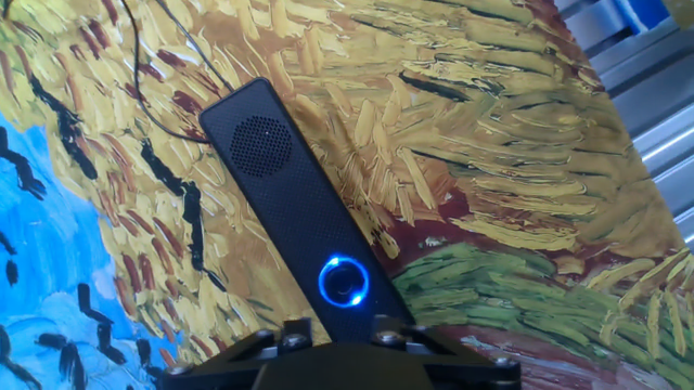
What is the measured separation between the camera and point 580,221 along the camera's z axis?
0.373m

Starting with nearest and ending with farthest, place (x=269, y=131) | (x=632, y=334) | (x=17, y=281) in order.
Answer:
(x=269, y=131), (x=17, y=281), (x=632, y=334)

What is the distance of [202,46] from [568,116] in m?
0.281

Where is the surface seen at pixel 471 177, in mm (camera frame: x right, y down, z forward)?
(91, -10, 370)

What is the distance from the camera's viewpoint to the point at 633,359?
0.371 meters

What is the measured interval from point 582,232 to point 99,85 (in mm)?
375

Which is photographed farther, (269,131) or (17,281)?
(17,281)

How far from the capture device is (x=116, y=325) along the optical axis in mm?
352

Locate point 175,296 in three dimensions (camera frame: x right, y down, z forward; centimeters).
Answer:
(-12.6, 7.6, 35.5)

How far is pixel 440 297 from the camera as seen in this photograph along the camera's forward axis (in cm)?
36.5

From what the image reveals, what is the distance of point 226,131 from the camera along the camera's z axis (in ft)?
1.005

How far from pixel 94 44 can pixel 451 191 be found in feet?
0.932

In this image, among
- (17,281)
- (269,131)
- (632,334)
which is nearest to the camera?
(269,131)

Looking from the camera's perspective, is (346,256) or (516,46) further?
(516,46)

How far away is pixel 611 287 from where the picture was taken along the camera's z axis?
14.65 inches

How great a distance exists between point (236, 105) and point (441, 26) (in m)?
0.171

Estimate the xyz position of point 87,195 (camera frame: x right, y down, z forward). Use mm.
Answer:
(-189, 4, 354)

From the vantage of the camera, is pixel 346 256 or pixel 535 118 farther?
pixel 535 118

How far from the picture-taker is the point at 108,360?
13.79 inches

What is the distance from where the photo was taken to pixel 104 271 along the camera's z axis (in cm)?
35.3

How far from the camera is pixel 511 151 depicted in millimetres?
372

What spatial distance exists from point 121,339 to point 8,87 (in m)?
0.200

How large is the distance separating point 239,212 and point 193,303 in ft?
0.240
